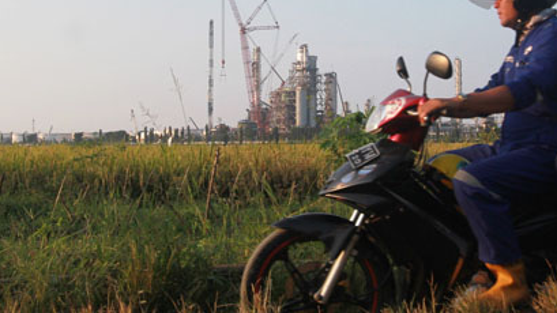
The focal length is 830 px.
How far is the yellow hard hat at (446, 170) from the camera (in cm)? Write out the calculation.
Edge pixels: (429, 159), (455, 177)
True size ≈ 17.8 cm
Apparent size = √((455 − 429)² + (177 − 159)²) = 32 px
Depth = focal length × true size ÷ apparent size = 830 × 17.8 ÷ 32 = 461.7 cm
